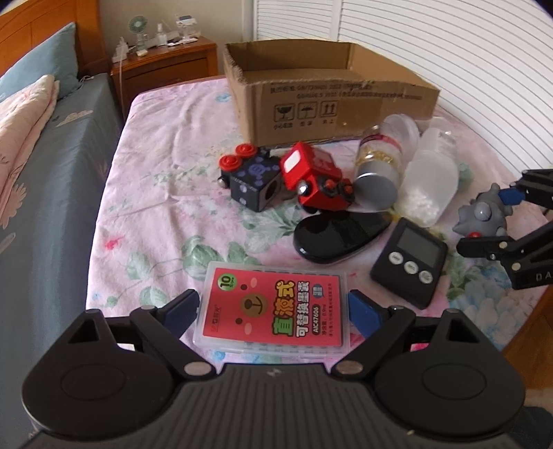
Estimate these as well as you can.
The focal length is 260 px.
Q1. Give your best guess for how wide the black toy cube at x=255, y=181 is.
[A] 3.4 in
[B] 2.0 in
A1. [B]

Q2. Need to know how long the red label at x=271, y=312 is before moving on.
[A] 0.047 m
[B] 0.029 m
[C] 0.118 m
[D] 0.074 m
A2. [D]

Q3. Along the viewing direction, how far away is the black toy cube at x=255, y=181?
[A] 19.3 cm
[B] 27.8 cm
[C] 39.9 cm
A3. [A]

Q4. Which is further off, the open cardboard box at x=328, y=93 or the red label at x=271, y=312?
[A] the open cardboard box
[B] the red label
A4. [A]

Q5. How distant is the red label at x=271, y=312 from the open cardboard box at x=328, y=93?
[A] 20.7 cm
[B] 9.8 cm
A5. [A]

